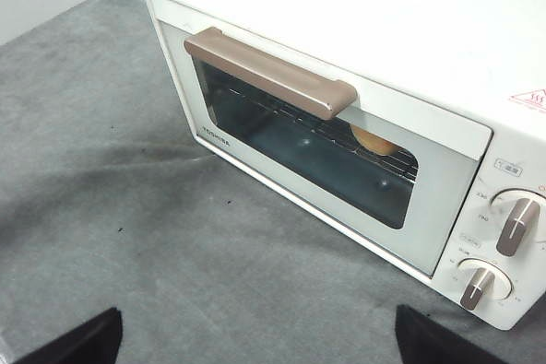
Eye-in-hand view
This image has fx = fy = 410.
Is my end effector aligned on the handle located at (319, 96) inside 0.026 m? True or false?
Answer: false
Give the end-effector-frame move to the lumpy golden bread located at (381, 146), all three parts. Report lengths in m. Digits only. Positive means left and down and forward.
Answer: [-0.087, -0.013, 0.191]
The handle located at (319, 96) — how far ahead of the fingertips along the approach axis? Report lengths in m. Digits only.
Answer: 0.159
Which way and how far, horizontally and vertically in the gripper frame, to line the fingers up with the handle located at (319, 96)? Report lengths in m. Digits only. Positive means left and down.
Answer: [-0.037, -0.051]
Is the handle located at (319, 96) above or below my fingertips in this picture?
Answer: above
